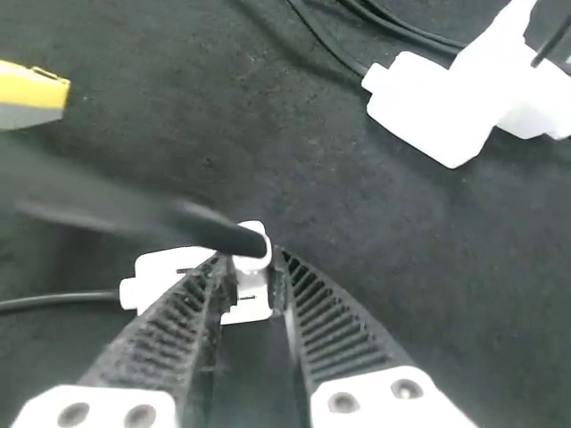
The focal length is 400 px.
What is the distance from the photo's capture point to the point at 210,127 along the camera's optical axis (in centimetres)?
17.8

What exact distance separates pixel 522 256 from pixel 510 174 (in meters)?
0.04

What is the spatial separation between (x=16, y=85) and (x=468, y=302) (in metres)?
0.18

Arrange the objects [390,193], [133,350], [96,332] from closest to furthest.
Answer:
[133,350], [96,332], [390,193]

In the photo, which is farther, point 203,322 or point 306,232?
point 306,232

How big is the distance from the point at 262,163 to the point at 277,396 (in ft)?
0.31

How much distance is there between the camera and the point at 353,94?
0.19 m

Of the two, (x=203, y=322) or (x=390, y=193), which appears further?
(x=390, y=193)

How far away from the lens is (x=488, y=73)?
0.553 ft

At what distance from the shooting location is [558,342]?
0.17 metres

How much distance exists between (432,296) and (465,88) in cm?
9.2

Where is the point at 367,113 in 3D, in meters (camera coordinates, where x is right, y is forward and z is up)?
(0.040, 0.186, 0.043)

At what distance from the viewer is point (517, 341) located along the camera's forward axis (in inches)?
6.74

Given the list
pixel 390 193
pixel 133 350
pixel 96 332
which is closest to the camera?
pixel 133 350

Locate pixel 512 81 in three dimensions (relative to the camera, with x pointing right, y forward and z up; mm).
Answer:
(96, 167, 52)

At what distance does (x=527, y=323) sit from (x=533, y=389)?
0.03 m

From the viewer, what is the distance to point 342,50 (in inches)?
7.49

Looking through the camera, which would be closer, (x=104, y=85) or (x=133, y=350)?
(x=133, y=350)

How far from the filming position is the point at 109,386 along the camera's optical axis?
7.8 centimetres

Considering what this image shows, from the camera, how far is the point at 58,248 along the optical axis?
162mm

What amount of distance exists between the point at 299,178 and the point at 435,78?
7.1cm

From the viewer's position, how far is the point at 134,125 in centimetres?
17.5

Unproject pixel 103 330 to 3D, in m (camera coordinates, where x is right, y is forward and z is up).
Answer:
(-0.068, 0.158, -0.048)
